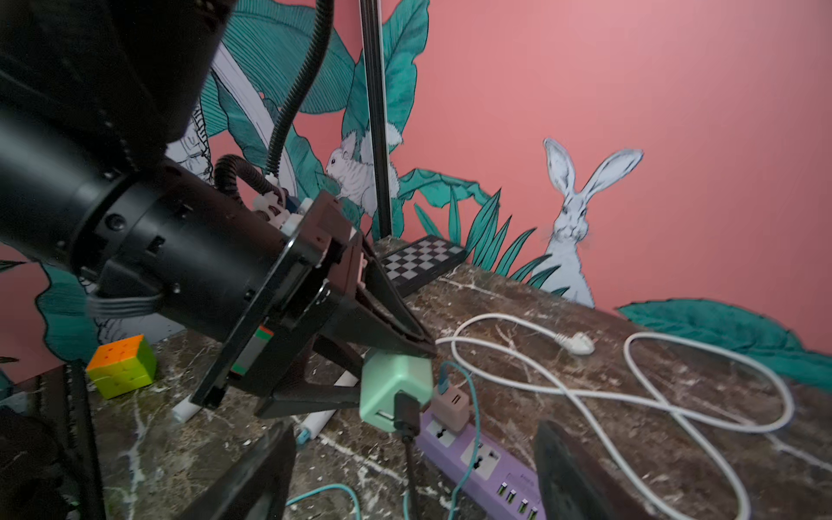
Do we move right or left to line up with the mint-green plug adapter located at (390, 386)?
left
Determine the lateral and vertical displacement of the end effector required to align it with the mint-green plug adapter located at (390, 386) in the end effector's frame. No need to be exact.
1 centimeter left and 3 centimeters down
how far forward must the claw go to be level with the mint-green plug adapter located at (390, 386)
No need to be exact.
4 centimeters
